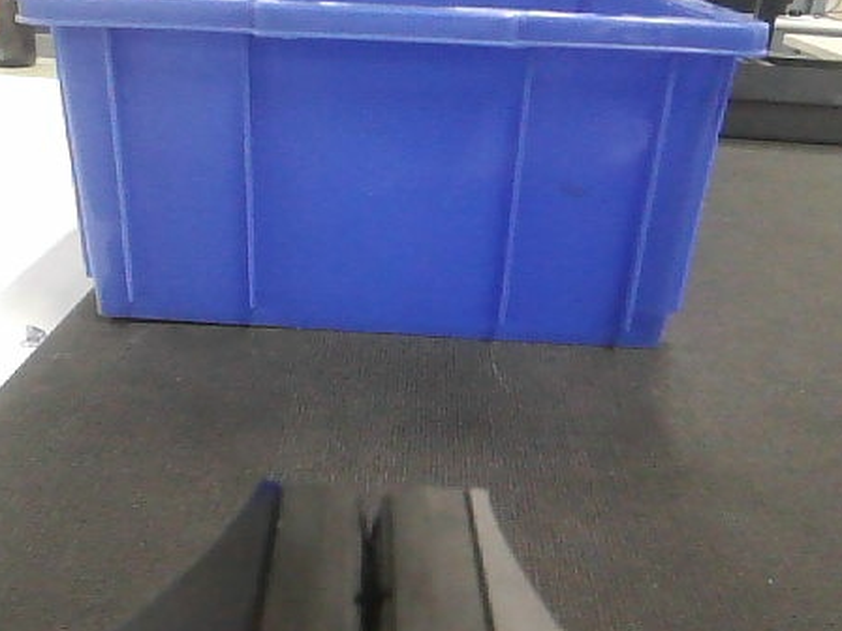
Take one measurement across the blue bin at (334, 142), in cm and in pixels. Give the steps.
Real size ≈ 32.6 cm
Opposite edges: (66, 128), (712, 164)
Size in the image = sqrt((712 - 66)^2 + (164 - 128)^2) = 647 px
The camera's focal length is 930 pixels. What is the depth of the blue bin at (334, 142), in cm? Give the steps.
Depth = focal length * real size / size in the image = 930 * 32.6 / 647 = 46.9 cm
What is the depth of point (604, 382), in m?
0.470
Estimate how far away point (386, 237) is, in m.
0.487
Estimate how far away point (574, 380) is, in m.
0.471
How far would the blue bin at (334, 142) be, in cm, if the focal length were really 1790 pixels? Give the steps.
Depth = focal length * real size / size in the image = 1790 * 32.6 / 647 = 90.2 cm
